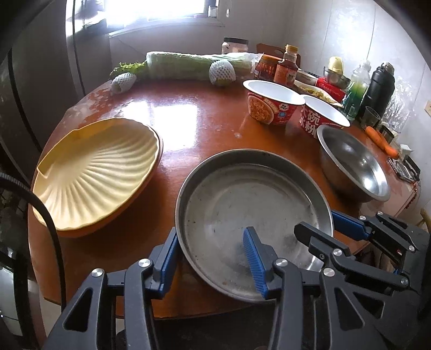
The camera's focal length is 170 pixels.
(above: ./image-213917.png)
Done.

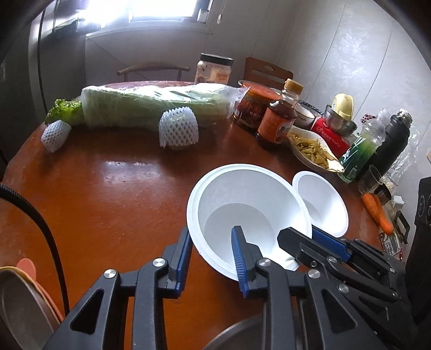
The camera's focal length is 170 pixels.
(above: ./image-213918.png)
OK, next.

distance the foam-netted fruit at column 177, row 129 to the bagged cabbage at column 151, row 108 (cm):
7
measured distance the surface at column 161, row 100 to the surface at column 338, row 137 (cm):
46
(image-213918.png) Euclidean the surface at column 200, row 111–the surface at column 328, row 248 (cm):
26
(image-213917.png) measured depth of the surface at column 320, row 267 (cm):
10
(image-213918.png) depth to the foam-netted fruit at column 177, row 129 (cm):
22
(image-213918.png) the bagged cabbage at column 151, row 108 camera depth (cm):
23
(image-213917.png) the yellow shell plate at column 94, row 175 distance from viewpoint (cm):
14
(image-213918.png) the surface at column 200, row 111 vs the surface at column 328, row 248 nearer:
surface at column 328, row 248
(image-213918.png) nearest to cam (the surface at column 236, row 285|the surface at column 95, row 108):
surface at column 236, row 285
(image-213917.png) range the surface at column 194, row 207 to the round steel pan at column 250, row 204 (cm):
5
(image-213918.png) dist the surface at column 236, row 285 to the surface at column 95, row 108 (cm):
34
